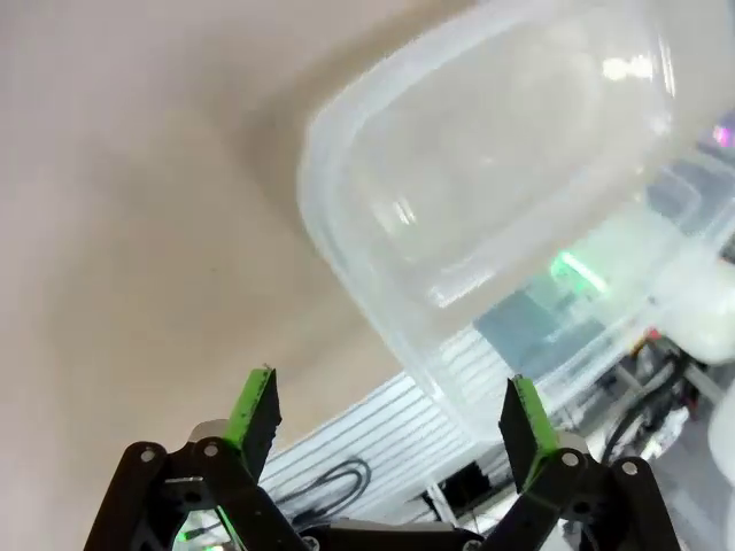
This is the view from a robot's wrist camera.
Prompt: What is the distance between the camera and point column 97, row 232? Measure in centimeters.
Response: ~18.6 cm.

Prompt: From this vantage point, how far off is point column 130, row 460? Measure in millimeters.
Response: ~89 mm.

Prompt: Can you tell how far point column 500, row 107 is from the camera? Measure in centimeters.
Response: ~23.0 cm.

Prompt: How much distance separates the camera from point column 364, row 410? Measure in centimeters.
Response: ~53.9 cm.

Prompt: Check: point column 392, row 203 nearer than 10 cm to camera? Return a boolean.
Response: False

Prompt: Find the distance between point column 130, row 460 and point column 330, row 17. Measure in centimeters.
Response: ~20.1 cm.

